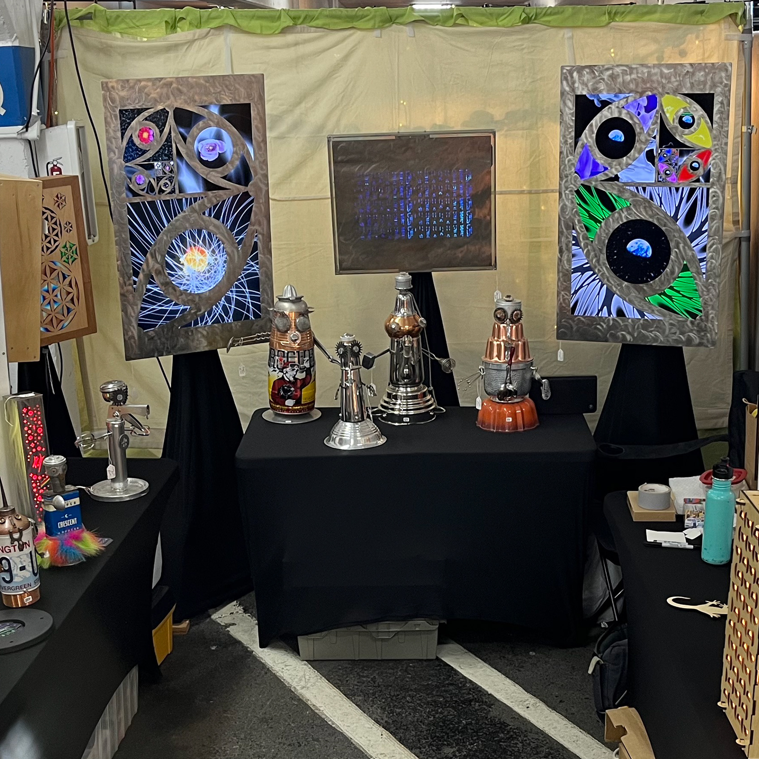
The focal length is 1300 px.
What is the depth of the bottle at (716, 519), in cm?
331.4
